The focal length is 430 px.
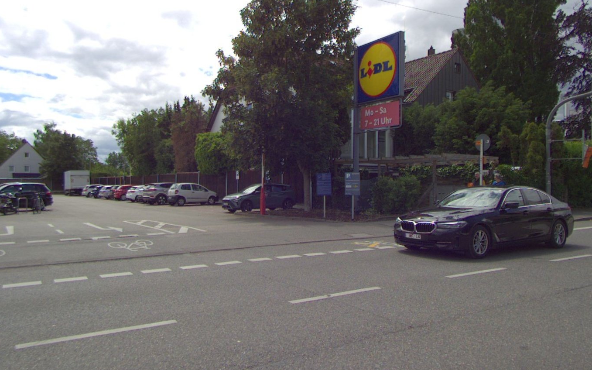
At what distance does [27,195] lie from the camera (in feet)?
79.7

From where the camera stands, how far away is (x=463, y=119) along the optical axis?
81.7ft

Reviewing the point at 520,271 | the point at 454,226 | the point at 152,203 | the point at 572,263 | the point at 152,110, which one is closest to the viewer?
the point at 520,271

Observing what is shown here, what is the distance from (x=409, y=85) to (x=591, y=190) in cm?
1374

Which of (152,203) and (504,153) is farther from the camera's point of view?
(152,203)

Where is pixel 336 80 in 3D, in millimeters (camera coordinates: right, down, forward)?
(1955, -4967, 21264)

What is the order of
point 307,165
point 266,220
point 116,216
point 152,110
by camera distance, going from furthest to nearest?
point 152,110 → point 307,165 → point 116,216 → point 266,220

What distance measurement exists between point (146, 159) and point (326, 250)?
4041cm

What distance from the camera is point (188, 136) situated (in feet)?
125

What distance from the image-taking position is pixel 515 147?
24.2m

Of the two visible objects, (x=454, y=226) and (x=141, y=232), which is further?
(x=141, y=232)

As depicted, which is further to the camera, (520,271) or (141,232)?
(141,232)

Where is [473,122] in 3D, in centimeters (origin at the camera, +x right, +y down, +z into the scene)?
(978, -334, 2459)

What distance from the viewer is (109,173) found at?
6865 cm

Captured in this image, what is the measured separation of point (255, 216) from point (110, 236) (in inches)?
298

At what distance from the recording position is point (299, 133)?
18565mm

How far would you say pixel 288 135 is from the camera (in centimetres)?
1834

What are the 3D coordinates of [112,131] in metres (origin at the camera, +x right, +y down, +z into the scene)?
(-22.46, -6.31, 50.63)

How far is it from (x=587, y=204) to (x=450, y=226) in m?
19.4

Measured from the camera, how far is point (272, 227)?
1274cm

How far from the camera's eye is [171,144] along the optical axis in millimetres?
39374

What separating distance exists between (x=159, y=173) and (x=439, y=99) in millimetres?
27914

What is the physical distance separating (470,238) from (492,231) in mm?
552
